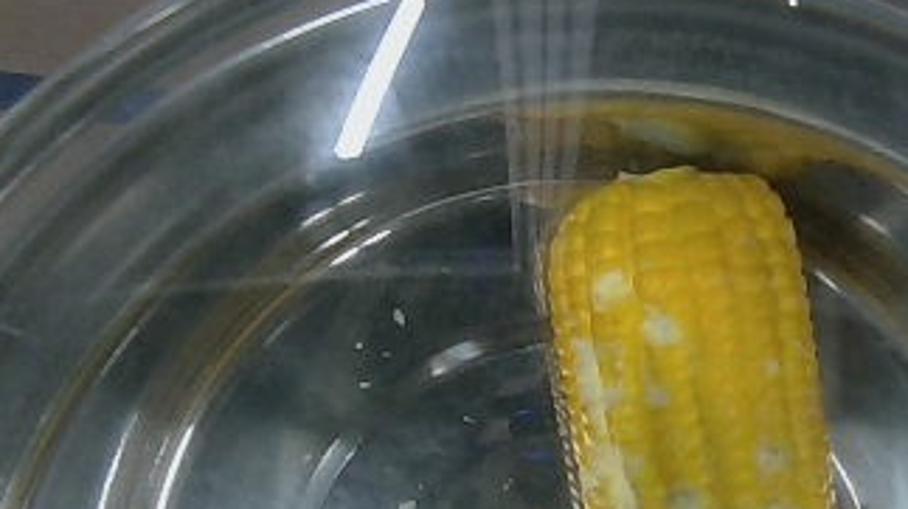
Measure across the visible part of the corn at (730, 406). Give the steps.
Physical size: about 4.8 cm
Opposite edges: (567, 427), (821, 395)
Size in the image = sqrt((821 - 567)^2 + (427 - 395)^2) = 256 px
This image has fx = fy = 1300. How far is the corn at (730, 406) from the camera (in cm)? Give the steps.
Depth = focal length * physical size / size in the image = 1300 * 4.8 / 256 = 24.4 cm
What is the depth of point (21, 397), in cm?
20.7
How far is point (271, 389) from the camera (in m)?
0.258
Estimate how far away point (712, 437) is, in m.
0.235
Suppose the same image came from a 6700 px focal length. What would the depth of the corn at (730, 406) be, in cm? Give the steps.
Depth = focal length * physical size / size in the image = 6700 * 4.8 / 256 = 125.6 cm
